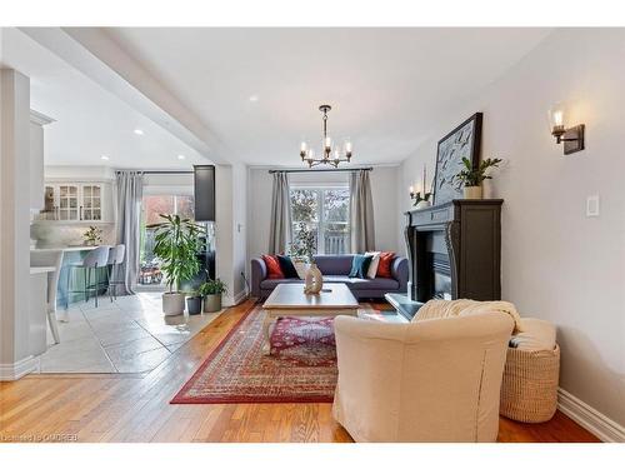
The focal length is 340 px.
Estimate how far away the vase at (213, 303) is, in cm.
514.8
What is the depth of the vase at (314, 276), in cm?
380.1
